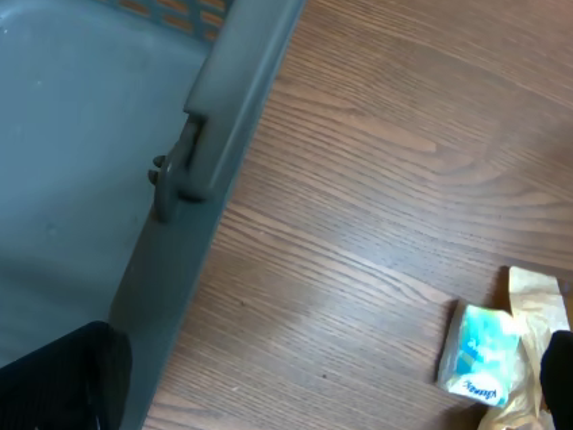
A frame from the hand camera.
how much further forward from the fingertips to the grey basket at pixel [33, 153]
26.9 centimetres
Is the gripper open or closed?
The gripper is open.
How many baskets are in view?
One basket.
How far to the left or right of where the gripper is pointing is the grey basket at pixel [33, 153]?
left by 24.8 centimetres
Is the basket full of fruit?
No, there is no fruit visible in the basket.
